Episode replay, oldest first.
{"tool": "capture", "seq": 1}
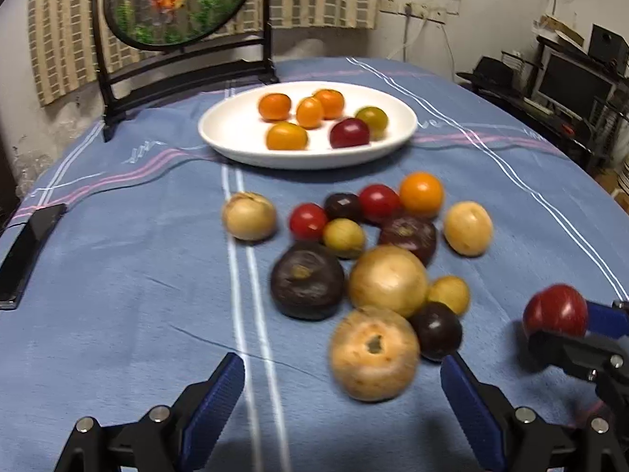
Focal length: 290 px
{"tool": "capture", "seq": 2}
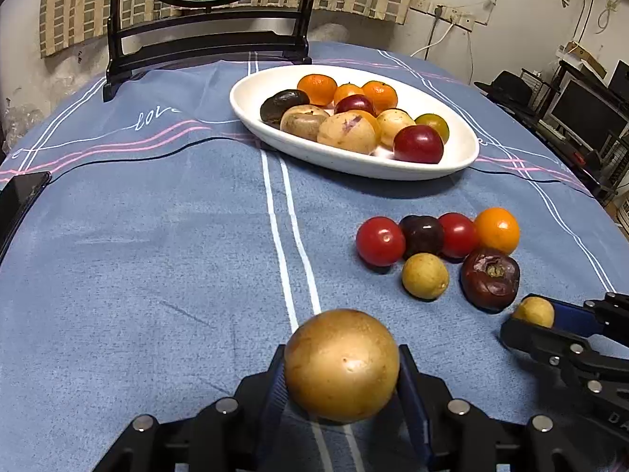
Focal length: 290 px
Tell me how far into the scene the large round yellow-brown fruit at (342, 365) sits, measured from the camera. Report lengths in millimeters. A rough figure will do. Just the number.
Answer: 95
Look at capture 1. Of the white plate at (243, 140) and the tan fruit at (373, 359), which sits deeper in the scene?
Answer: white plate
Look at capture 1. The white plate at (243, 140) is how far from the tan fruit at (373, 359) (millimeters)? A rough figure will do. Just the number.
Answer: 286
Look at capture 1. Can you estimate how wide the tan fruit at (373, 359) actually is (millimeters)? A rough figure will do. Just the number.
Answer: 42
